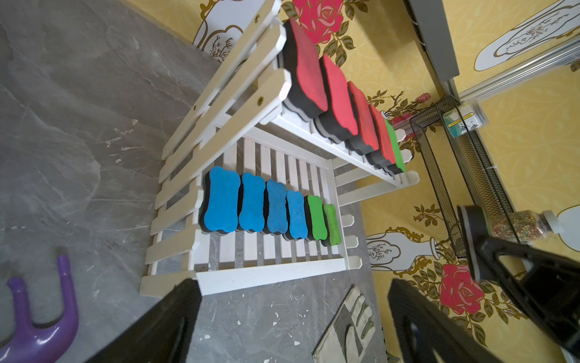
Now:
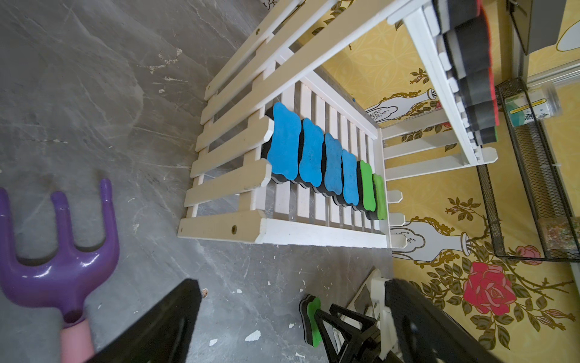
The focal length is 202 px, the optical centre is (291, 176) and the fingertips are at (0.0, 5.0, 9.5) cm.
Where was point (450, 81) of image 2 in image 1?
[335, 144]
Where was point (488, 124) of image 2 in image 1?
[387, 163]
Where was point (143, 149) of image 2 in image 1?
[101, 218]
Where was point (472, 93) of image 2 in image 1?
[357, 148]
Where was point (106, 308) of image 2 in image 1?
out of view
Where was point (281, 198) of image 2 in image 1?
[226, 248]
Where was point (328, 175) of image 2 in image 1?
[272, 218]
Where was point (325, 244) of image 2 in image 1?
[275, 281]
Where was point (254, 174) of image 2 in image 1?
[187, 239]
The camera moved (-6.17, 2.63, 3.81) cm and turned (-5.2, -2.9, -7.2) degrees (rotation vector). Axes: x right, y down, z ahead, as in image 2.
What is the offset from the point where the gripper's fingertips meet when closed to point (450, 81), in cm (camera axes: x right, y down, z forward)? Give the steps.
In image 1: (335, 144)
Lens distortion: small
With the camera's turn undone = (335, 144) rotated by (5.2, 2.9, 7.2) degrees = (352, 131)
Disparity in x = 352 - 450 = -98 px
Pixels from centre = 352 - 291 = 61 px
Depth = (focal length · move right - pixels from centre · move ahead) / disparity = (202 · (-6.17) - 61 · 3.81) / (-98) = (-1246.34 - 232.41) / (-98) = -1478.75 / (-98) = 15.1 cm
Right of the camera ≈ 12.0 cm
Down from the camera ≈ -6.6 cm
From the fingertips = (right, down, depth) - fingertips = (12.0, -6.6, 15.1) - (0.0, 5.0, 9.5) = (12.0, -11.6, 5.6) cm
If I closed now, would that point be between the fingertips? no
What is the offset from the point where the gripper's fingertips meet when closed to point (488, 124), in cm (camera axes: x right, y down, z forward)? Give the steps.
In image 1: (387, 163)
Lens distortion: small
With the camera's turn undone = (387, 163) rotated by (5.2, 2.9, 7.2) degrees = (403, 157)
Disparity in x = 403 - 488 = -85 px
Pixels from centre = 403 - 291 = 112 px
Depth = (focal length · move right - pixels from centre · move ahead) / disparity = (202 · (-6.17) - 112 · 3.81) / (-85) = (-1246.34 - 426.72) / (-85) = -1673.06 / (-85) = 19.7 cm
Right of the camera ≈ 19.3 cm
Down from the camera ≈ -4.7 cm
From the fingertips = (right, down, depth) - fingertips = (19.3, -4.7, 19.7) - (0.0, 5.0, 9.5) = (19.3, -9.7, 10.2) cm
If I closed now, would that point be between the fingertips? no
